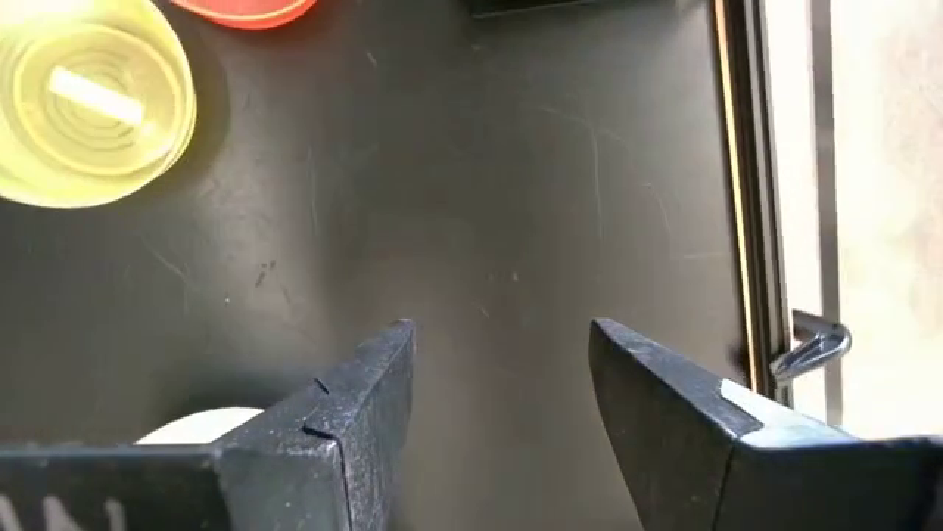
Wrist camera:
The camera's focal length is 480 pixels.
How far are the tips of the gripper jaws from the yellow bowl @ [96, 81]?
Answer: 293 mm
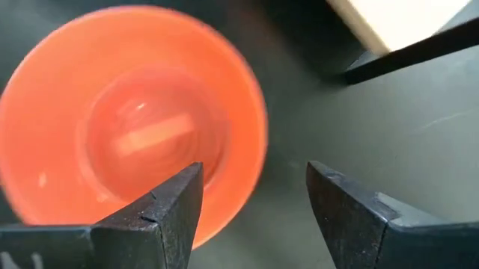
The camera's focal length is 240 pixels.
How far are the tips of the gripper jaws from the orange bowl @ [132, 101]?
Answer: 95 mm
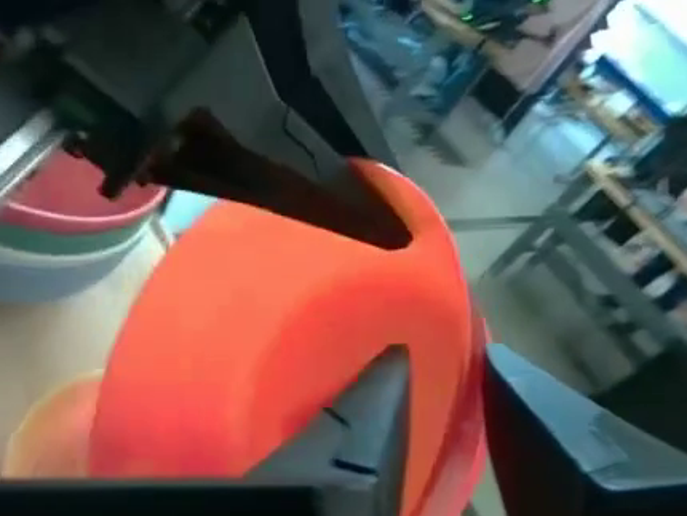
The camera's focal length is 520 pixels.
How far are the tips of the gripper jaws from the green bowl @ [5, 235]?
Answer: 288 mm
